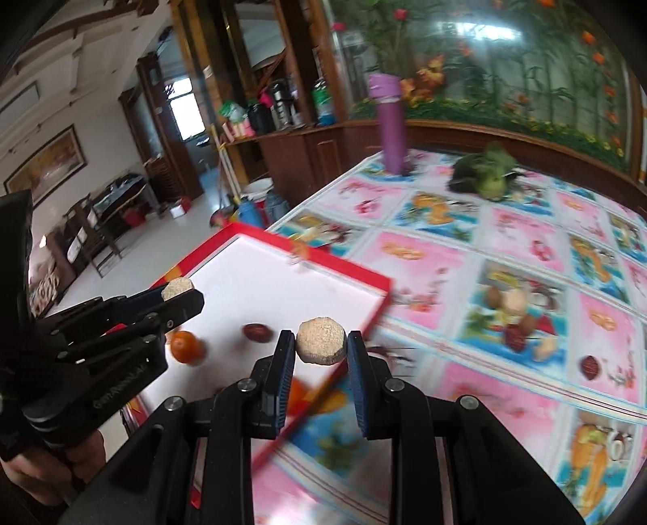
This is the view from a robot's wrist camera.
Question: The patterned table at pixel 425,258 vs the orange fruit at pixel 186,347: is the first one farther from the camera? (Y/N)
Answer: Y

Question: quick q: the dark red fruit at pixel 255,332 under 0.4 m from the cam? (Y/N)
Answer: Y

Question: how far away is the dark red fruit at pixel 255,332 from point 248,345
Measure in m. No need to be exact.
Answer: ~0.02 m

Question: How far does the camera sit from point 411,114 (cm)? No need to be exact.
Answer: ~106 cm

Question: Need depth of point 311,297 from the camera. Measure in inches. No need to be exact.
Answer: ~10 in

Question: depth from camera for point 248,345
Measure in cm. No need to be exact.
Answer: ~23 cm

